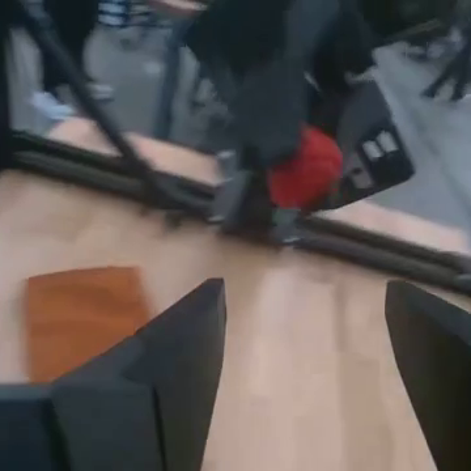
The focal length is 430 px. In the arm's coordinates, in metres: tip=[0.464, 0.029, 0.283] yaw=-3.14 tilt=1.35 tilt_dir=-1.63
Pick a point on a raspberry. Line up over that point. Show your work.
Raspberry: pixel (301, 166)
Going straight down, the gripper lands: below the image
Error right in the image ≈ 0.000 m
Error up in the image ≈ 0.055 m
Image right, in the arm's axes = (cos(yaw), sin(yaw)) = (cos(-3.14), sin(-3.14)) = (-1.000, -0.002)
Image up, in the arm's axes = (-sin(yaw), cos(yaw)) = (0.002, -1.000)
Move = error right × image right + error up × image up = 0.000 × (-1.000, -0.002) + 0.055 × (0.002, -1.000) = (0.000, -0.055) m
New position = tip + move = (0.464, 0.029) + (0.000, -0.055) = (0.464, -0.026) m
Distance to move = √(0.000² + (-0.055)²) = 0.055 m
Lined up to begin with (within 0.02 m)? 0.055 ≥ 0.02, so no
